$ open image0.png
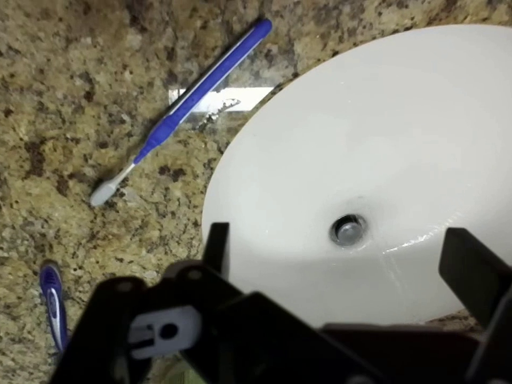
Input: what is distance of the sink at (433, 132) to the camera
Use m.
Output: 0.349 m.
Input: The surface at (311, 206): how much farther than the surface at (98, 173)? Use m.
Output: By about 0.064 m.
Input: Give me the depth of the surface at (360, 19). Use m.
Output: It's roughly 0.279 m from the lens.
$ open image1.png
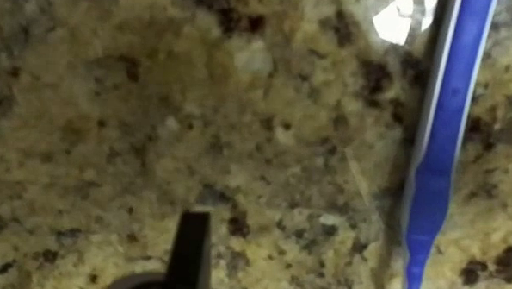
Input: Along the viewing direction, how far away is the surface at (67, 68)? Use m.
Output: It's about 0.170 m away.
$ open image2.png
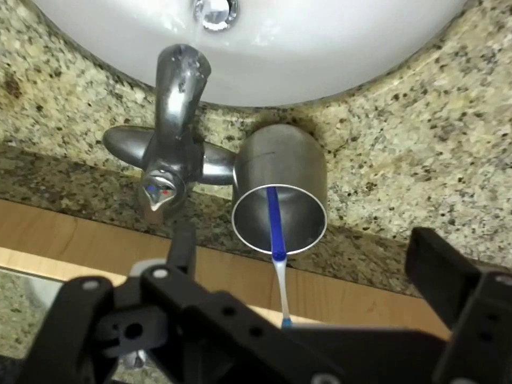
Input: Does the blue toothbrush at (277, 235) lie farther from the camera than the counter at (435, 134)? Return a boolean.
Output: False
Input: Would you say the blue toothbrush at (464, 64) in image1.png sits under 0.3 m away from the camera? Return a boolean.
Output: True
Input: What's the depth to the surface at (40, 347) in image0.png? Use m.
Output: It's about 0.388 m away.
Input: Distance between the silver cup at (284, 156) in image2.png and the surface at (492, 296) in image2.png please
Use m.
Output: Around 0.238 m.
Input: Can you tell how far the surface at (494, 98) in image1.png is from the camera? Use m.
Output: 0.176 m from the camera.
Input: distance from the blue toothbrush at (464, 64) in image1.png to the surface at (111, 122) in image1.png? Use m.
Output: Roughly 0.096 m.
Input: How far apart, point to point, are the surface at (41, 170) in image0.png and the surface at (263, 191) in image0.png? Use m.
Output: About 0.174 m, straight-line.
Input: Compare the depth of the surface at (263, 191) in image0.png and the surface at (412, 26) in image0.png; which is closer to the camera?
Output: Closer: the surface at (412, 26) in image0.png
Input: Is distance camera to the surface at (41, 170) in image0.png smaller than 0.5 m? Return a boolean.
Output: True
